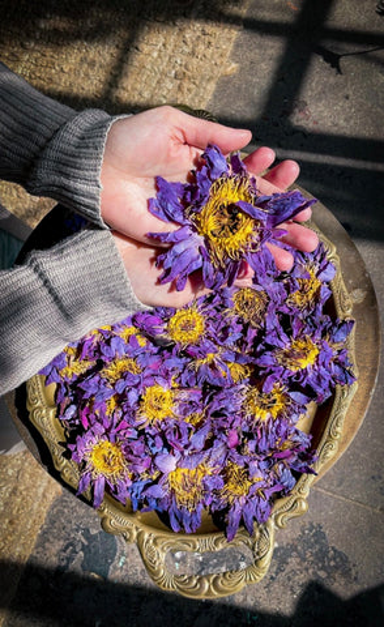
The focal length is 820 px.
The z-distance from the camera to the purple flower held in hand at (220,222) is 27.0 in.
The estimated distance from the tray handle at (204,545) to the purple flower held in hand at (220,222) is 11.4 in.
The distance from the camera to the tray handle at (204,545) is 28.9 in.
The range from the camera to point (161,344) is 29.9 in.
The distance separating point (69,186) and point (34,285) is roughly 3.5 in.
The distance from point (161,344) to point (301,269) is 5.7 in.
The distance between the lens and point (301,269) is 29.6 in.
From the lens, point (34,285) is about 27.3 in away.
